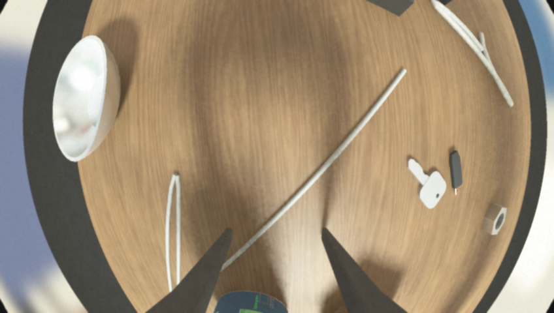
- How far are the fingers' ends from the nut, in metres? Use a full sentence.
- Measured from the fingertips, the nut is 0.23 metres away.
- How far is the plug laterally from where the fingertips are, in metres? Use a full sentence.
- To be in line with the plug, the fingertips should slide 0.14 metres right.
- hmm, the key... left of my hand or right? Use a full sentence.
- The side of the gripper that the key is on is the right.
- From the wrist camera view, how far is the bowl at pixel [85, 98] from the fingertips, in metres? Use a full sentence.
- Distance from the claw tips to the bowl is estimated at 0.21 metres.
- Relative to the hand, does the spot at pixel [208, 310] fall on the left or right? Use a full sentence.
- Relative to the end effector, the spot at pixel [208, 310] falls on the left.
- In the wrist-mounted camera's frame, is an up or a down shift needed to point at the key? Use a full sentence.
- To line up on the key, the camera view shows the gripper should go up.
